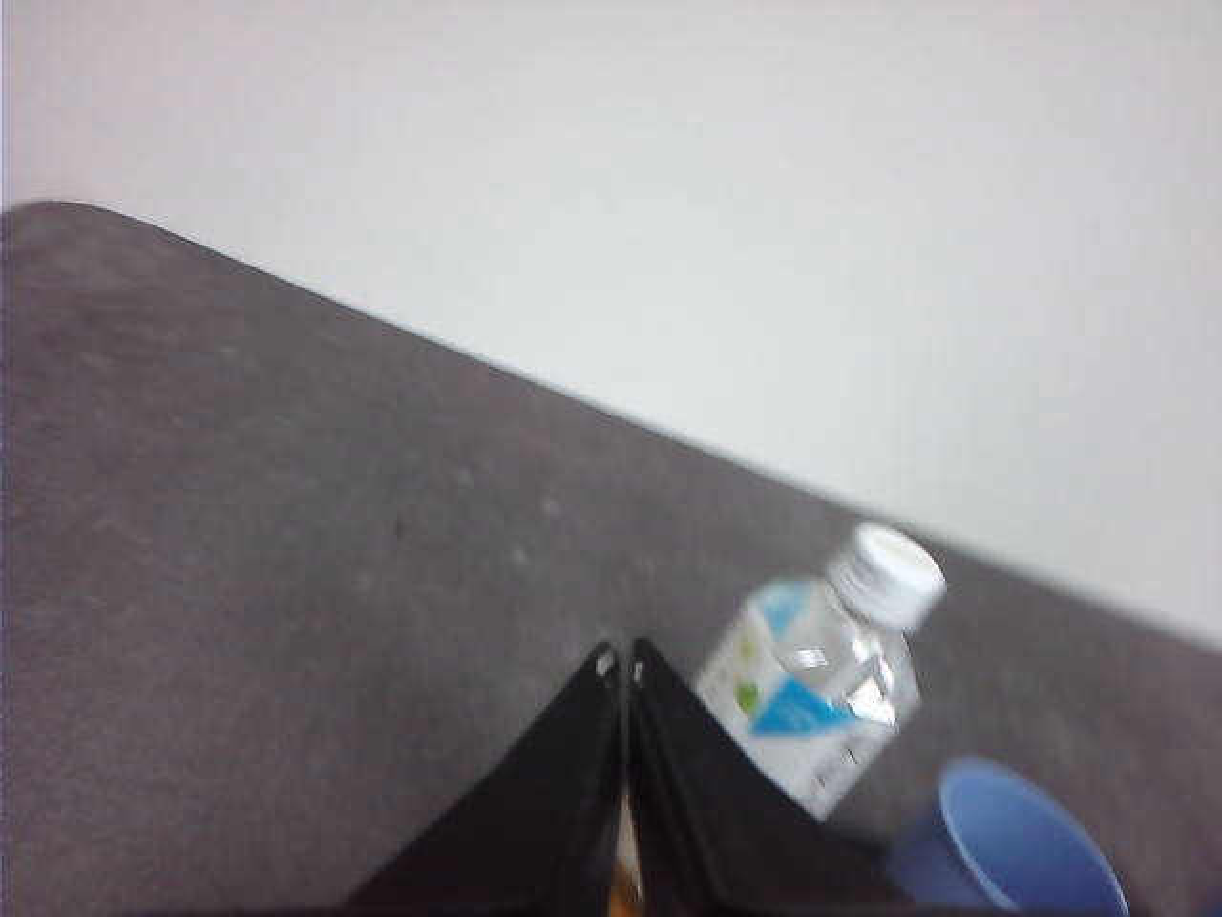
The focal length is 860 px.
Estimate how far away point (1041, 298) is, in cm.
70.0
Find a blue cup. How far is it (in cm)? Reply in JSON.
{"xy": [1003, 841], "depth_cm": 37.5}
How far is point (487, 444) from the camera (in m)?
0.629
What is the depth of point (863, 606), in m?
0.270
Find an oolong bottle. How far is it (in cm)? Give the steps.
Location: (821, 673)
Edges: (759, 591), (909, 717)
Size in the image = √((909 - 759)² + (717 - 591)²) = 196 px
True size ≈ 6.1 cm
Distance = focal length · true size / size in the image = 860 · 6.1 / 196 = 26.8 cm
